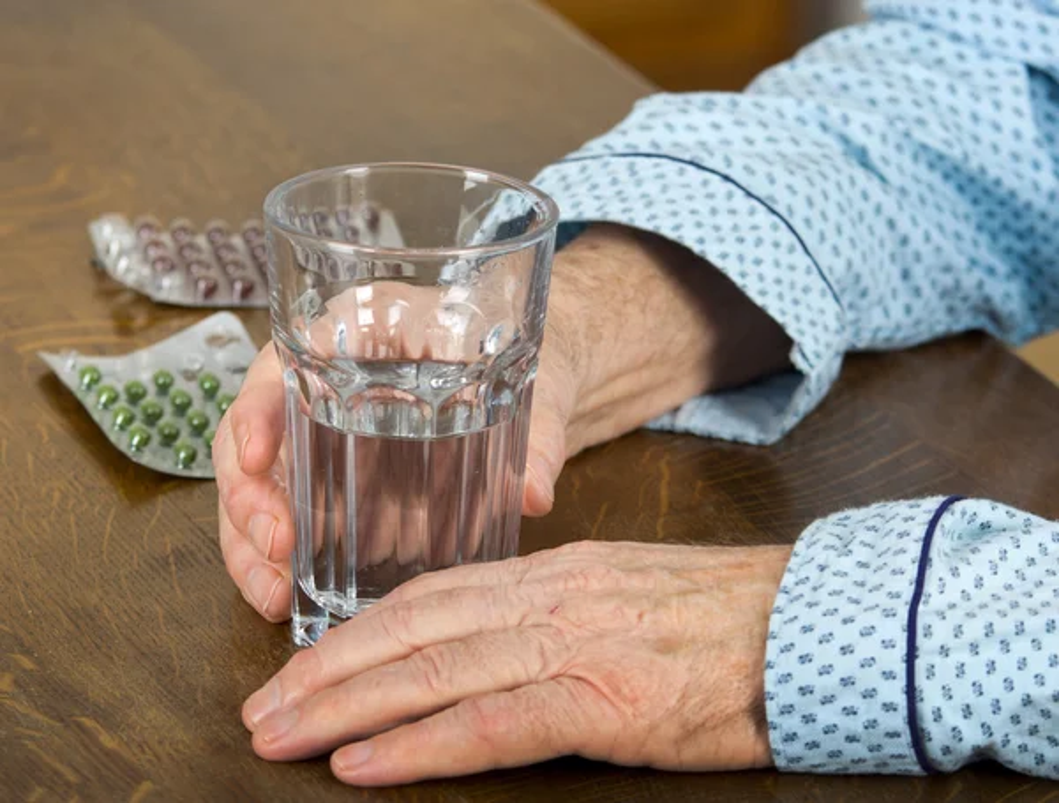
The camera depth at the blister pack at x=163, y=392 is 0.855m.
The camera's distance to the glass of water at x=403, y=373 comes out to 0.692m.
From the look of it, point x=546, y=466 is 0.746m from the camera.
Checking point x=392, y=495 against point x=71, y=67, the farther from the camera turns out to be point x=71, y=67.
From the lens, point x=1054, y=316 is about 1.046m away.
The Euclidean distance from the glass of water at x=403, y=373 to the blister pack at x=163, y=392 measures 0.189m.
